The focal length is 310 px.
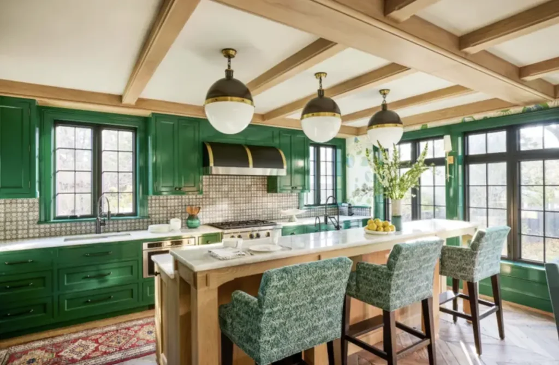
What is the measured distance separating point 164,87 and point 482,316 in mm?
3778

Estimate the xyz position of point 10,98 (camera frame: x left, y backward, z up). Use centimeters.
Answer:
(274, -321, 86)

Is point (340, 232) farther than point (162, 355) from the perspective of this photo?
Yes

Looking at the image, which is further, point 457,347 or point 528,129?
point 528,129

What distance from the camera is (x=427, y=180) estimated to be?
4898 millimetres

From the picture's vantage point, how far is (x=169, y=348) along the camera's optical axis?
2176 mm

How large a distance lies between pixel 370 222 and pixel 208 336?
173 centimetres

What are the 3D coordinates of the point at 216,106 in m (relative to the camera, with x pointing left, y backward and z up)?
(0.39, -1.98, 0.48)

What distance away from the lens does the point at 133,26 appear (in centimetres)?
200

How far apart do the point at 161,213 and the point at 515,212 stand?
15.0 ft

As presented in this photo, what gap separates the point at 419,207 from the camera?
500cm

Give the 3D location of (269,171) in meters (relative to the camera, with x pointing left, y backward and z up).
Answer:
(0.15, -4.61, 0.16)

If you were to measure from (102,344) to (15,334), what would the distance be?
96 cm

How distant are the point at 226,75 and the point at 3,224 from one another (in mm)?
3222

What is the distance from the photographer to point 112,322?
342cm

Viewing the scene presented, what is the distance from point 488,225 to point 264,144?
3319mm

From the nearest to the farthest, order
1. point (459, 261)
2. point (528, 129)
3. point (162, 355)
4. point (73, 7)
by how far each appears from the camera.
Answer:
point (73, 7), point (162, 355), point (459, 261), point (528, 129)

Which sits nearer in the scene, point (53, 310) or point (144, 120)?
point (53, 310)

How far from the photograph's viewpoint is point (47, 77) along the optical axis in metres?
3.01

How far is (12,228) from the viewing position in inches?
138

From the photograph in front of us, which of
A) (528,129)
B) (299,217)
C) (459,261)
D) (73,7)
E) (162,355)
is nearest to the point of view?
(73,7)

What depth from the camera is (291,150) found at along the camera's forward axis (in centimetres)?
517

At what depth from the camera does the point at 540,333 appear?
10.2 feet
